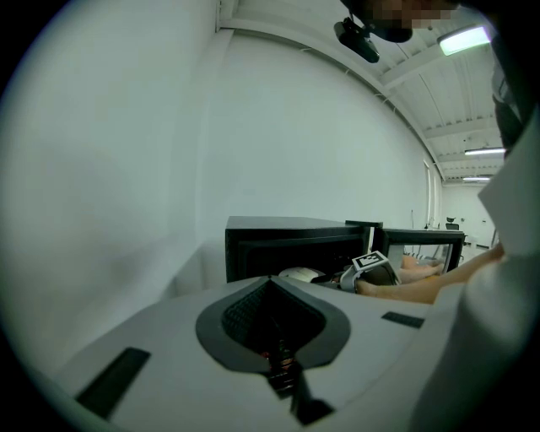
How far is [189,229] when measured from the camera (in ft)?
1.941

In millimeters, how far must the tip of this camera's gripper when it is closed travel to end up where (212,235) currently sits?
615

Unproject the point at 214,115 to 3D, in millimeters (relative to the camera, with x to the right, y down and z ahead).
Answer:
(-327, -593, 598)

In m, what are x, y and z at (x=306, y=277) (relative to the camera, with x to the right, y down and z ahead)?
(0.102, 0.174, 0.333)

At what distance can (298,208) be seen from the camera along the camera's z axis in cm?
76.5

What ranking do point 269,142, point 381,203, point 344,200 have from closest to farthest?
point 269,142, point 344,200, point 381,203

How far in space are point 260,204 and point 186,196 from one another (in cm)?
39.3

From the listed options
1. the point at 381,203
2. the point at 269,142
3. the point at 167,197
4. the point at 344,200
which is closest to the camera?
the point at 167,197

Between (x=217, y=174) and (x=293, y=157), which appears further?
(x=293, y=157)

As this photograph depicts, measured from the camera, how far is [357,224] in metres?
0.327

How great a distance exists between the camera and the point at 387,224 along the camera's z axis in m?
1.092

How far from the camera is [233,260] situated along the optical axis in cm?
20.6

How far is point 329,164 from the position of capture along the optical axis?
0.823 metres

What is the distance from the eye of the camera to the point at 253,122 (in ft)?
2.184

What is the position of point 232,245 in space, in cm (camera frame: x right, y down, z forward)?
(-6.3, 5.0, 20.4)

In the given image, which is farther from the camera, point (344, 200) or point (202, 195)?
point (344, 200)

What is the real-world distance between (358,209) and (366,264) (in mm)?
896

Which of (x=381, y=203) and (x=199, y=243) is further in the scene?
(x=381, y=203)

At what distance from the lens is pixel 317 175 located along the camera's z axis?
2.615 feet

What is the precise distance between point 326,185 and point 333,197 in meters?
0.103

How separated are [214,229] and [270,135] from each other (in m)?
0.635

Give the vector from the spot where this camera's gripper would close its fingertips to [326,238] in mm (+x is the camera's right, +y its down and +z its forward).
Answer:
(114, -4, 154)

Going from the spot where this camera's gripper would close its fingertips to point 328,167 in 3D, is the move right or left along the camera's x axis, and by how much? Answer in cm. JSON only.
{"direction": "right", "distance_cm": 40.2}

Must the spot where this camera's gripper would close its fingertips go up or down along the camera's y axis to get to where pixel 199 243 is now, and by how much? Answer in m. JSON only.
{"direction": "down", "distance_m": 0.092}

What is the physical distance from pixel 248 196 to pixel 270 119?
51.9cm

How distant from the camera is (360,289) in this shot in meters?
0.198

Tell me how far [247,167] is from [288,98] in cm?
64.3
